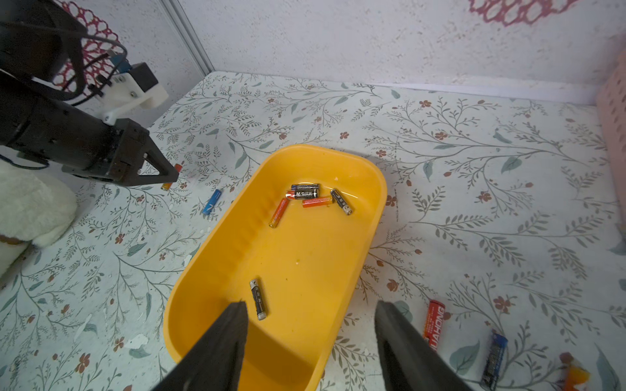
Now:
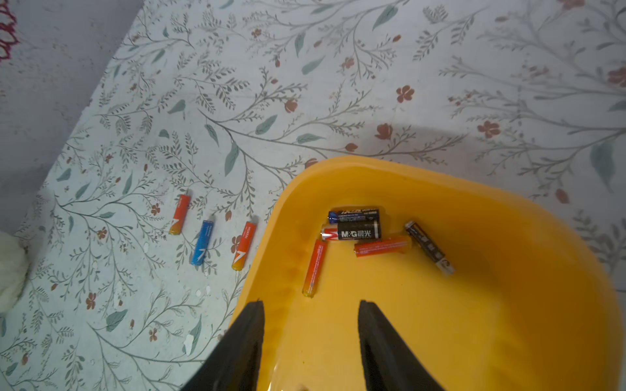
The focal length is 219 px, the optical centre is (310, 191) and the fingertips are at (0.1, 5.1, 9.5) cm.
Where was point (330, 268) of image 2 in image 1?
[287, 214]
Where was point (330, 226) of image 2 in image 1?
[291, 190]
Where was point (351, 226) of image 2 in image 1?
[302, 190]
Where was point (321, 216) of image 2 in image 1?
[287, 185]
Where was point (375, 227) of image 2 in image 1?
[314, 190]
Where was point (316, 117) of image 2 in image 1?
[295, 142]
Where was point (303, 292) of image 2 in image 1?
[269, 225]
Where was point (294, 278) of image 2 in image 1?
[265, 216]
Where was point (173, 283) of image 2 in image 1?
[185, 226]
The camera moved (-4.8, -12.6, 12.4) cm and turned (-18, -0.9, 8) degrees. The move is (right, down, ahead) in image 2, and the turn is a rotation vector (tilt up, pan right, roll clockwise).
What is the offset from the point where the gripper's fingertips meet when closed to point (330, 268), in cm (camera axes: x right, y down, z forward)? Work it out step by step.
In image 1: (287, 214)
Lens distortion: small
With the camera's turn undone = (287, 214) rotated by (18, 0.9, -8) degrees = (289, 147)
Disparity in y = 147 − 268 = -121 px
Pixels from centre = 147 − 191 = -44 px
Depth = (focal length × move down − pixels from centre × move ahead) ÷ disparity = (219 × (-12.6) − (-44) × 12.4) ÷ (-121) = (-2759.4 − (-545.6)) ÷ (-121) = -2213.8 ÷ (-121) = 18.3 cm
Right of the camera ≈ 1.7 cm
Down from the camera ≈ 6.0 cm
From the fingertips = (right, down, depth) − fingertips = (1.7, 6.0, 18.3) − (0.1, 5.1, 9.5) = (1.6, 0.9, 8.8) cm
If I closed now, would that point be between the fingertips? no
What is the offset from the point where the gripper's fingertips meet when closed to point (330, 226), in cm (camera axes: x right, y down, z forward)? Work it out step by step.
In image 1: (291, 190)
Lens distortion: small
With the camera's turn undone = (291, 190) rotated by (18, 0.9, -8) degrees = (289, 122)
Disparity in y = 122 − 226 = -104 px
Pixels from centre = 122 − 191 = -69 px
Depth = (focal length × move down − pixels from centre × move ahead) ÷ disparity = (219 × (-12.6) − (-69) × 12.4) ÷ (-104) = (-2759.4 − (-855.6)) ÷ (-104) = -1903.8 ÷ (-104) = 18.3 cm
Right of the camera = (x − centre x) × depth ÷ focal length = (330 − 310) × 18.3 ÷ 219 = 1.7 cm
Down from the camera = (y − centre y) × depth ÷ focal length = (226 − 191) × 18.3 ÷ 219 = 2.9 cm
From the fingertips = (right, down, depth) − fingertips = (1.7, 2.9, 18.3) − (0.1, 5.1, 9.5) = (1.6, -2.2, 8.8) cm
If I closed now, would that point be between the fingertips? no
